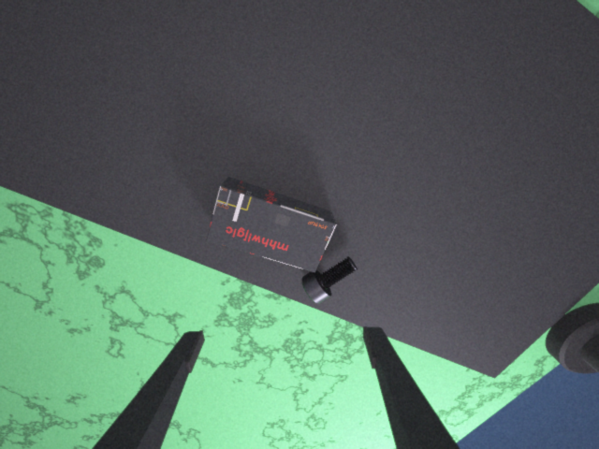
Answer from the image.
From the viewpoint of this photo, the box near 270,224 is 22.3 centimeters away.
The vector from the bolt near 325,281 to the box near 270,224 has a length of 8.0 centimeters.
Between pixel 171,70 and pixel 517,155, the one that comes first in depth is pixel 171,70.
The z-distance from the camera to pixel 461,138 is 23.2 centimeters.
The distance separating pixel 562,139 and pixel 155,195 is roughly 35.9 centimeters.
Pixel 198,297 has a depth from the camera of 29.0 centimeters.
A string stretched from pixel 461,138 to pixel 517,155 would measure 5.5 centimeters.
